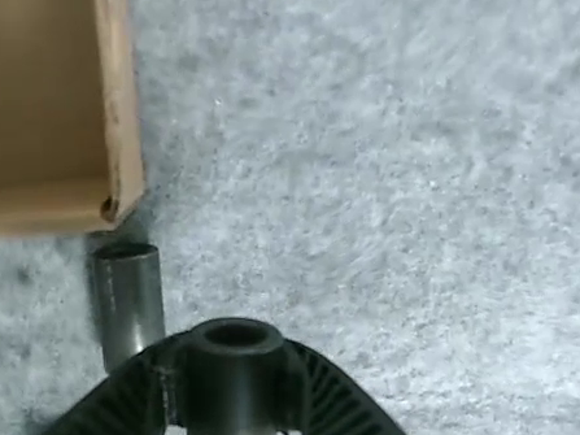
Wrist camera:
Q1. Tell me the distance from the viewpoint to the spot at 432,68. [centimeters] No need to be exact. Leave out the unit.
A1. 16

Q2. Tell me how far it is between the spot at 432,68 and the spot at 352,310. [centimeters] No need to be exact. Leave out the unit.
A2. 7

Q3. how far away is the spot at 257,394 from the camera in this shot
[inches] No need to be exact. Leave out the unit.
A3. 4

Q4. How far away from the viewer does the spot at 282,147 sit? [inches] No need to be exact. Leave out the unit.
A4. 6

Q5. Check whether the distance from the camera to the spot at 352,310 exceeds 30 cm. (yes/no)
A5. no

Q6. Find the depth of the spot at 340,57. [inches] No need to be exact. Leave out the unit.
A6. 6

